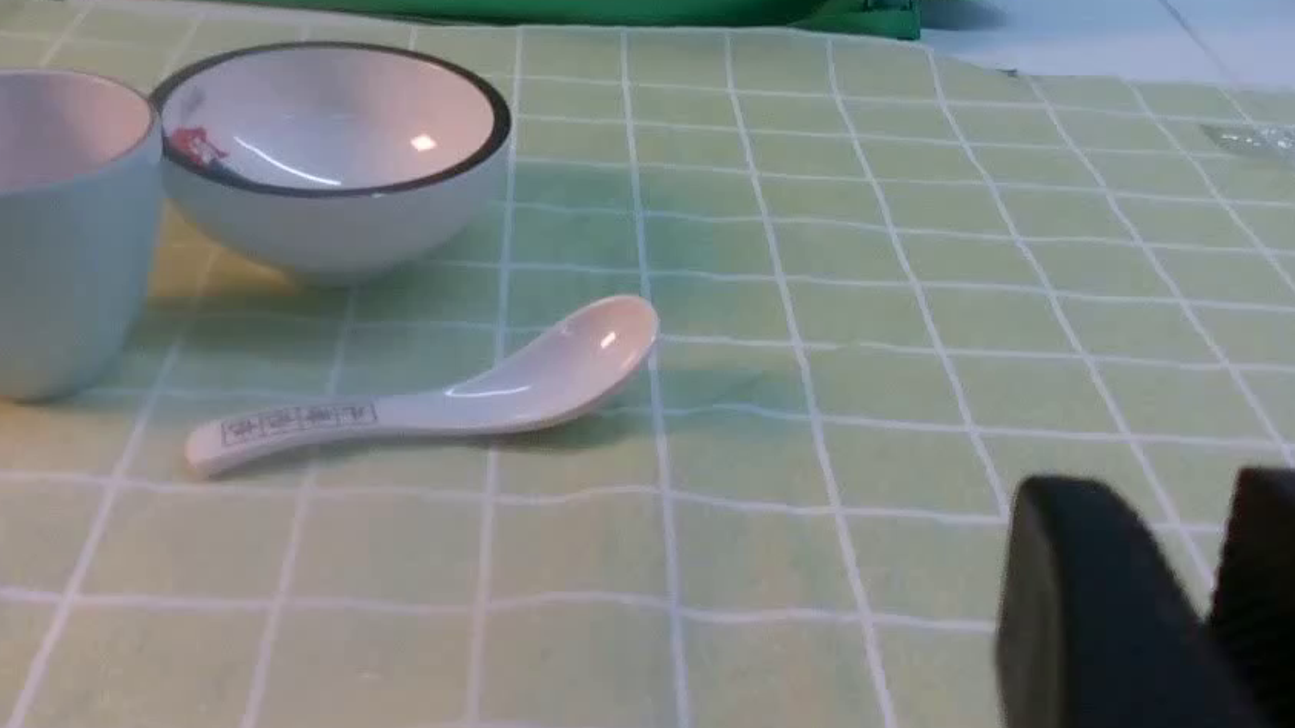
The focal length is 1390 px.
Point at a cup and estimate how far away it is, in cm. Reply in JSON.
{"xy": [8, 223], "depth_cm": 32.4}
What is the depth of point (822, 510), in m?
0.346
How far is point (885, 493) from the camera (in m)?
0.355
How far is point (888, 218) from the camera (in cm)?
48.1
